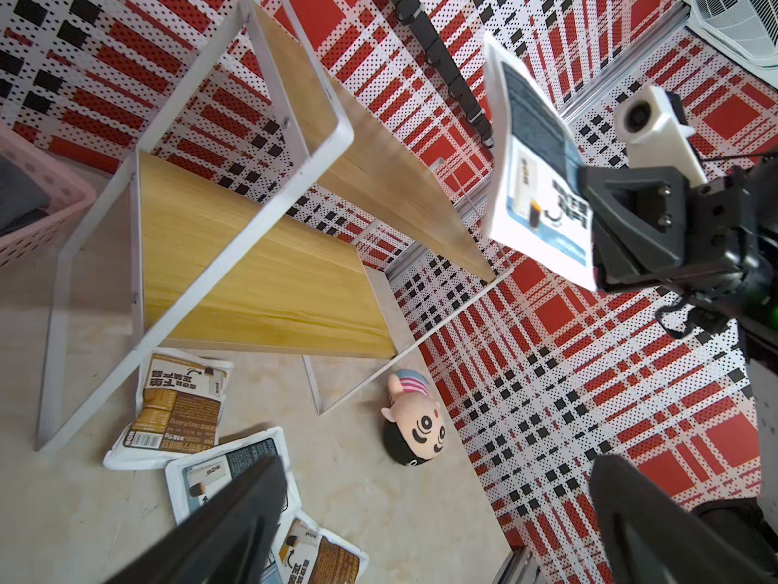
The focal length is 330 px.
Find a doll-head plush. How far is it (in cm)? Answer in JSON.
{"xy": [413, 426], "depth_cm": 55.0}
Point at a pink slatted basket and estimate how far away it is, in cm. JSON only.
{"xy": [72, 194], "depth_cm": 33.4}
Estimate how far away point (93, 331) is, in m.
0.347
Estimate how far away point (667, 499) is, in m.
0.073
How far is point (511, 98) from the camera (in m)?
0.175
